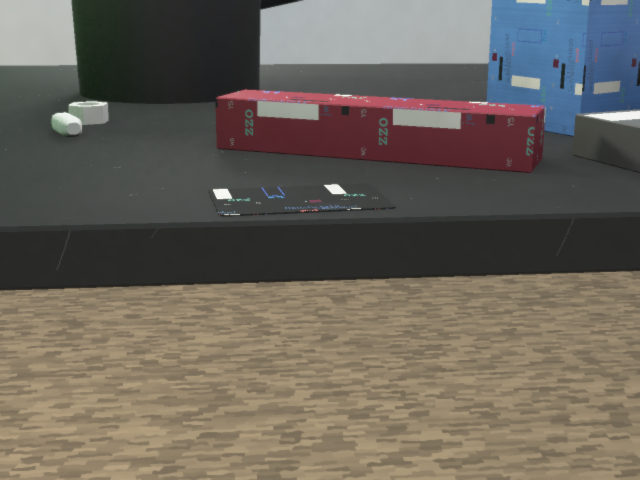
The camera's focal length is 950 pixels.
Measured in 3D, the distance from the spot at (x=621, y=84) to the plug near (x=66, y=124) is 386 mm.
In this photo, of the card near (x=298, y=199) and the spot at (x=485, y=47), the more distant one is the spot at (x=485, y=47).
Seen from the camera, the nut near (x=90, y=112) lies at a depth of 697 mm.
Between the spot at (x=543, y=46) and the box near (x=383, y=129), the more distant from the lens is the spot at (x=543, y=46).
